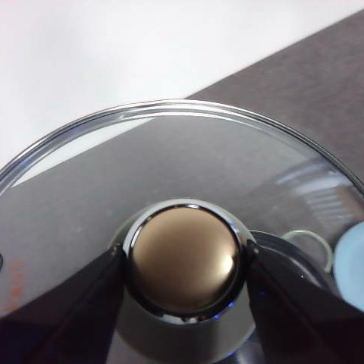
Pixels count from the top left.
- How far off is pixel <124, 255> from whoever took this picture? Answer in cm.
= 12.1
- Next: pixel <223, 36> or pixel <328, 159>, which is closer to the camera?
= pixel <328, 159>
- Give me the difference in range between pixel <158, 37> and pixel <241, 115>, the first being farther. Answer in cm.
= 49.7
- how far away is pixel <241, 115> from pixel <48, 234>
Answer in cm.
= 50.1
- Give me the range from the camera to pixel <220, 214>. Answer in cm.
= 11.9
- How far into the scene is pixel <48, 234>, counting from the camera? Answer in cm.
= 59.5
- Length of the straight line joining pixel <220, 214> and pixel <328, 159>? Answer in cm.
= 9.3
- I want to know how far pixel <223, 36> is from pixel <158, 37>. Answer in cm.
= 15.8
